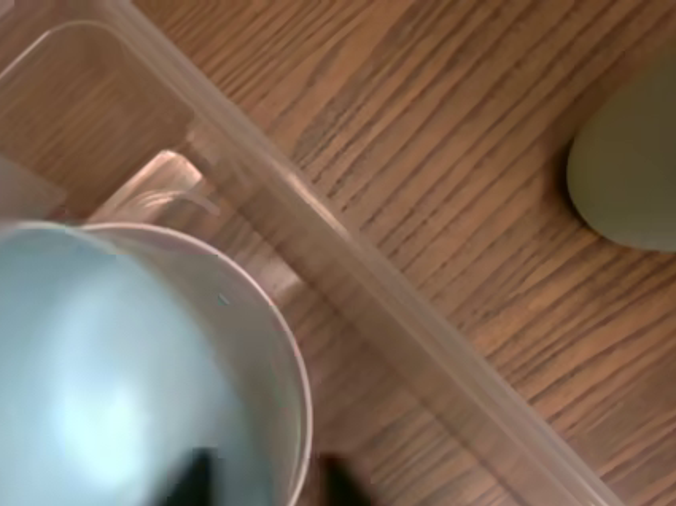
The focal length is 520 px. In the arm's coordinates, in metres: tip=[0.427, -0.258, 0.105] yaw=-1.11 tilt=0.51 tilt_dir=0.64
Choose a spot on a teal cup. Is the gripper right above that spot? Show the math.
Teal cup: pixel (673, 156)
Spot straight below the gripper: (290, 397)
Offset right in the picture ≈ 0.094 m
Offset up in the picture ≈ 0.068 m
Picture right, in the arm's axes = (cos(yaw), sin(yaw)) = (cos(-1.11), sin(-1.11)) = (0.445, -0.896)
Picture up, in the arm's axes = (-sin(yaw), cos(yaw)) = (0.896, 0.445)
Move = offset right × picture right + offset up × picture up = 0.094 × (0.445, -0.896) + 0.068 × (0.896, 0.445) = (0.103, -0.054) m
Target = tip + move = (0.427, -0.258) + (0.103, -0.054) = (0.530, -0.312) m
Distance to move = √(0.103² + (-0.054)²) = 0.116 m
Lined up (within 0.02 m)? 0.116 ≥ 0.02, so no
